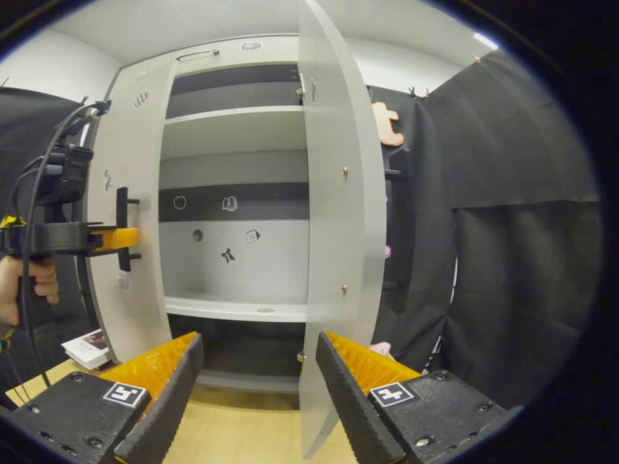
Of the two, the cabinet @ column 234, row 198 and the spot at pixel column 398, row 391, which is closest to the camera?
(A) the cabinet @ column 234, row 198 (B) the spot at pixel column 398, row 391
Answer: B
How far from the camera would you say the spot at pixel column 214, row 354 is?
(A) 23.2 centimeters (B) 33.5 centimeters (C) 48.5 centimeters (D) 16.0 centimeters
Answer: C
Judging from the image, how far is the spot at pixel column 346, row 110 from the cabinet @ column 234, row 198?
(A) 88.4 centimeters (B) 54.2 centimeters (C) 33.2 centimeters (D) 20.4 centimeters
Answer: B
